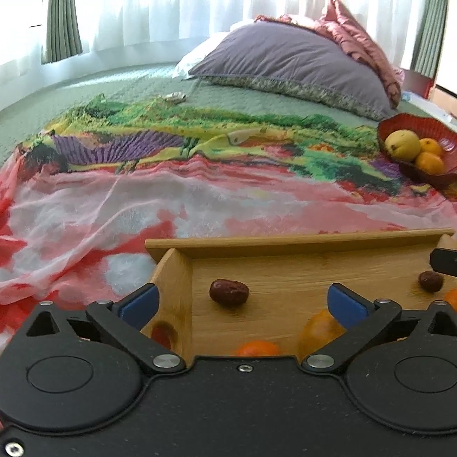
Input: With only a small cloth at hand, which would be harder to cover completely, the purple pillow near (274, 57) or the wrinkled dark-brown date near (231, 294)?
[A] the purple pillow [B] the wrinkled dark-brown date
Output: [A]
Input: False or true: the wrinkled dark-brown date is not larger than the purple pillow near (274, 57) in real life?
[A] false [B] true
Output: [B]
